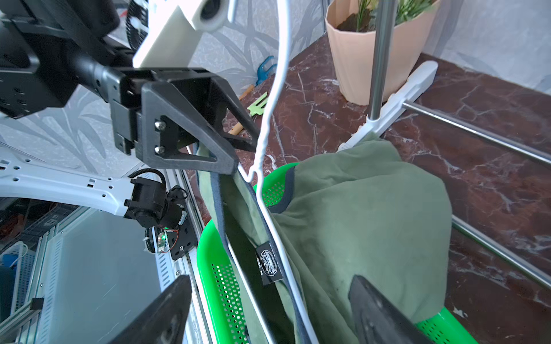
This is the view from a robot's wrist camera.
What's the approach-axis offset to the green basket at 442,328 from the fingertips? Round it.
6 cm.
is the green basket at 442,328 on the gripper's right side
Yep.
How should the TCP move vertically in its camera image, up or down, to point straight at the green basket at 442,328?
Down.
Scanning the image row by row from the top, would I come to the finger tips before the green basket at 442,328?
Yep.
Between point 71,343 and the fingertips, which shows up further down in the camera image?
Point 71,343.
